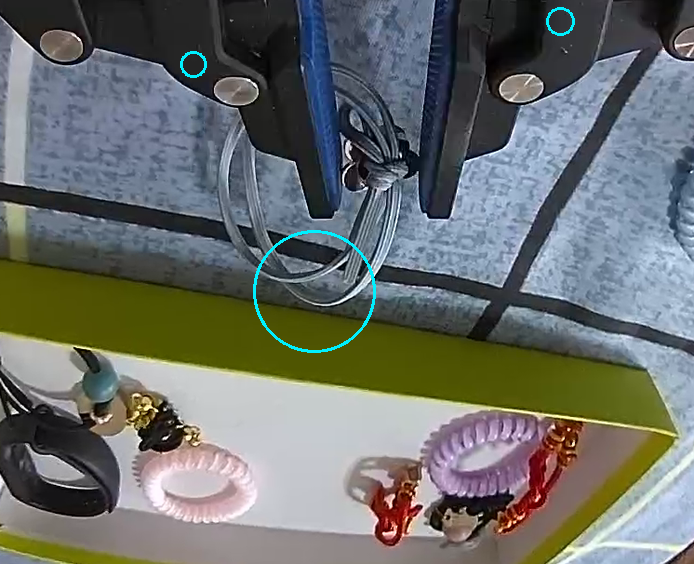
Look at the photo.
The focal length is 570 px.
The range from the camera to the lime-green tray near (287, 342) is 6.4 inches.
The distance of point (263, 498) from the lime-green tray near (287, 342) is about 4.5 inches.
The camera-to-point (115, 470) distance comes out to 8.4 inches.
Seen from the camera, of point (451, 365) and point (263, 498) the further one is point (263, 498).
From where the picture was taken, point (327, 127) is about 3.7 inches away.
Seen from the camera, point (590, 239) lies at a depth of 6.6 inches.
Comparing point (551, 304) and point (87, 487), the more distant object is point (87, 487).
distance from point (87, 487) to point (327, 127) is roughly 8.6 inches
